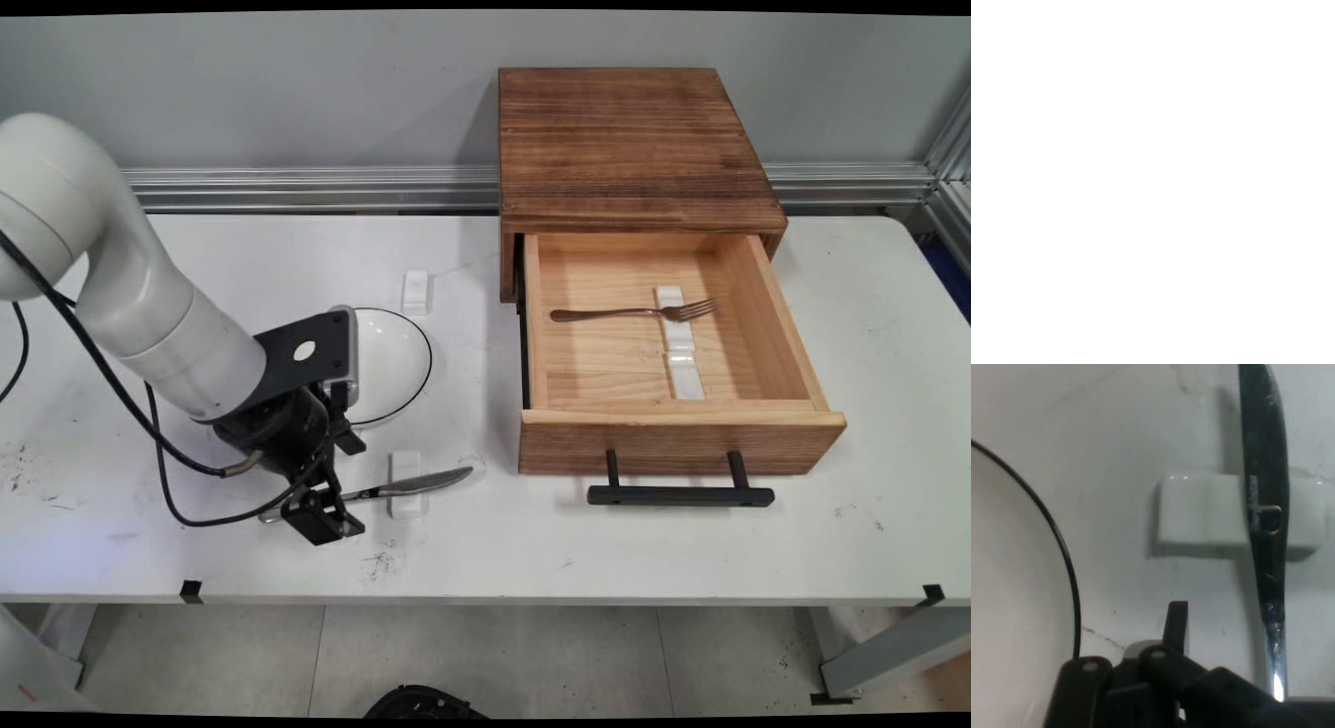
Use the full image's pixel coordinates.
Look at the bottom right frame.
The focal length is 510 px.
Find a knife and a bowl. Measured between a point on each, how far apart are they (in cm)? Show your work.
Knife: pixel (1262, 448), depth ≈ 20.9 cm
Bowl: pixel (992, 601), depth ≈ 22.1 cm
Gap in the image plane ≈ 13.2 cm
Depth gap = 22.1 − 20.9 = 1.2 cm
Distance = √(gap in the image plane² + depth gap²) = √(13.2² + 1.2²) = 13.3 cm
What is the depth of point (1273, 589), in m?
0.213
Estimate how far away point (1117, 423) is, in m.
0.234
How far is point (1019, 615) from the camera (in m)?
0.221
